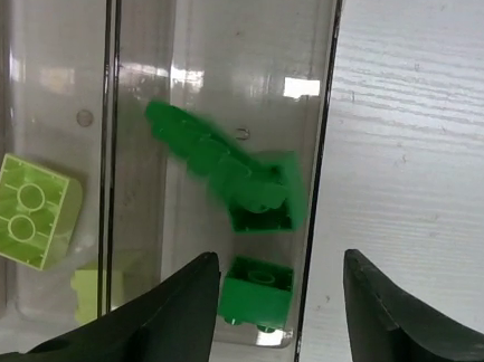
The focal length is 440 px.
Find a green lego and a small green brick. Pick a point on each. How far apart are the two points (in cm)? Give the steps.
Green lego: at (255, 297), depth ≈ 19.8 cm
Small green brick: at (37, 200), depth ≈ 20.2 cm
Difference across the image ≈ 11.0 cm
Depth difference = 20.2 − 19.8 = 0.4 cm
Total distance = √(difference across the image² + depth difference²) = √(11.0² + 0.4²) = 11.0 cm
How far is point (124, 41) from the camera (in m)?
0.210
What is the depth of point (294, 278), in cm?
22.9
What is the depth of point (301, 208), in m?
0.208
